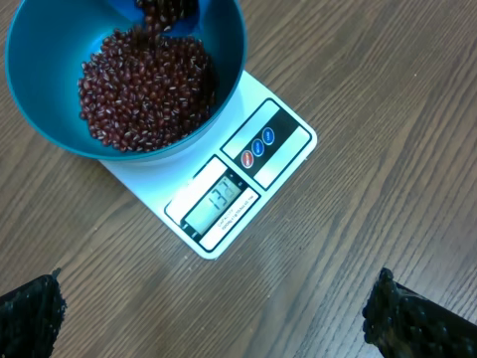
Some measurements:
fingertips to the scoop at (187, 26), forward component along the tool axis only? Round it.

10 in more.

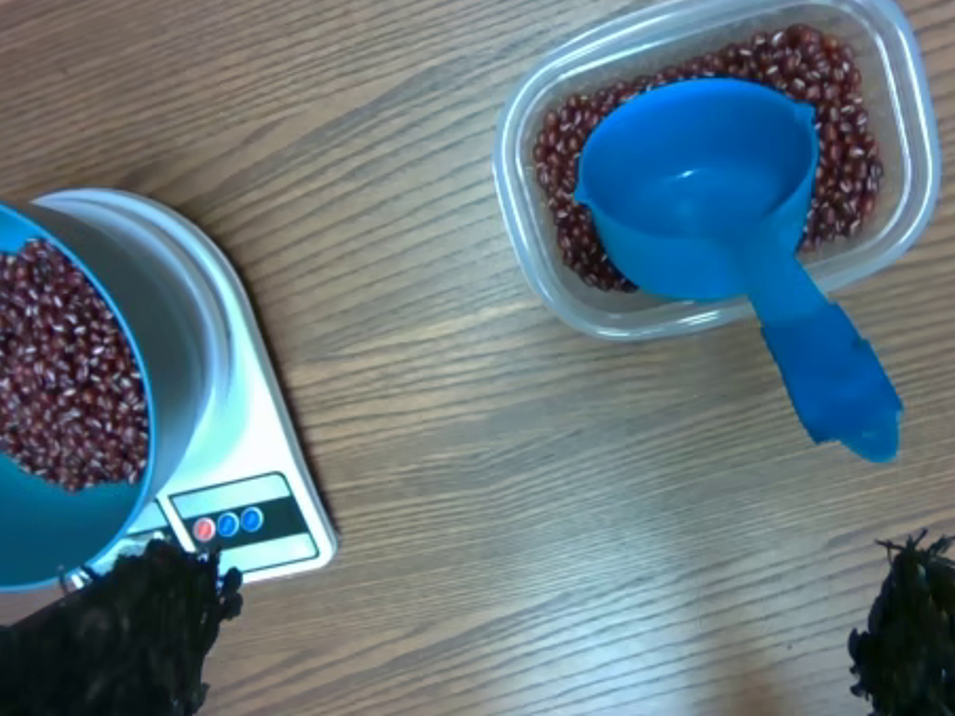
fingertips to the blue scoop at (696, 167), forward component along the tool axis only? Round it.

9 in more.

